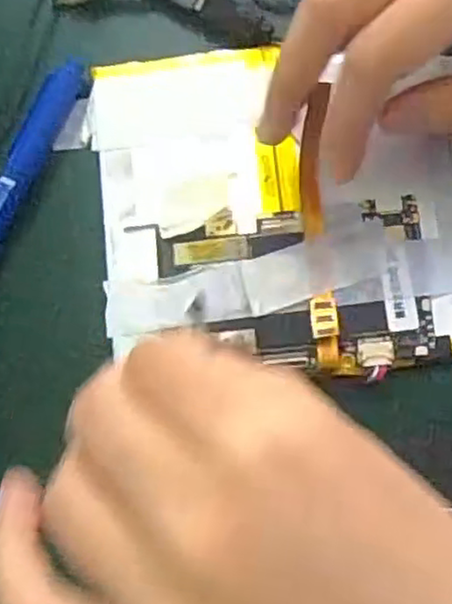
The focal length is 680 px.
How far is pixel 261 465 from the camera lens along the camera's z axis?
0.122 m

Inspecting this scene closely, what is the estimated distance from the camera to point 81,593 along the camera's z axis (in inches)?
5.28

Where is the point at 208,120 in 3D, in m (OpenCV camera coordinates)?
(-0.006, -0.067, 0.255)

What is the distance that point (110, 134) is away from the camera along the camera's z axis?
0.258 metres

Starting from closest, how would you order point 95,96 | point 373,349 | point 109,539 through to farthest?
point 109,539
point 373,349
point 95,96

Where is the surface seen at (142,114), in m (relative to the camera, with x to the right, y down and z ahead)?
(-0.031, -0.070, 0.258)

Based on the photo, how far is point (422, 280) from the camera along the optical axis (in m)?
0.232

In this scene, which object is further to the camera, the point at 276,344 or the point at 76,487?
the point at 276,344

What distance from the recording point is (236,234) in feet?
0.801

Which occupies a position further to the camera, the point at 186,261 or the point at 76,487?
the point at 186,261

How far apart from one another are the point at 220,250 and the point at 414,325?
0.072m

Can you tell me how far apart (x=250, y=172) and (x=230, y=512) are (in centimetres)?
15.6

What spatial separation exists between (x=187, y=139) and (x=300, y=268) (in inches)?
2.57

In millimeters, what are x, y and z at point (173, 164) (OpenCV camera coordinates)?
(-19, -51, 254)

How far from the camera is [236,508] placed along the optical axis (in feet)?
0.393

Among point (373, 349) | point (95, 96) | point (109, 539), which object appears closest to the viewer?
point (109, 539)

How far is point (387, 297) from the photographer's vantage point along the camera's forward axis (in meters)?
0.231

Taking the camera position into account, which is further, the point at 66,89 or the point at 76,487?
the point at 66,89

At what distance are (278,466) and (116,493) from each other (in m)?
0.035

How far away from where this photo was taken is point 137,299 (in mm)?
242

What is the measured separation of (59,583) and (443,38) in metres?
0.164

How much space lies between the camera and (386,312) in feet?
0.755

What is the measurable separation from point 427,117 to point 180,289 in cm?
9.9
